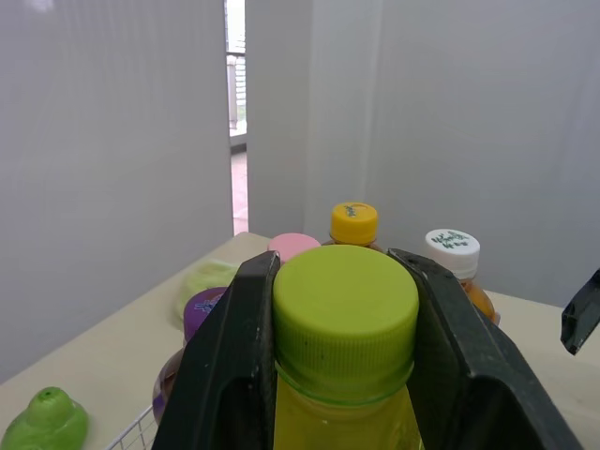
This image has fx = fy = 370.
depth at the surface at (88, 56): 55.1 cm
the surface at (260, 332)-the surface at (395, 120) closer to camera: The surface at (260, 332)
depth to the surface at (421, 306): 7.3 cm
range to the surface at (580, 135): 72.9 cm
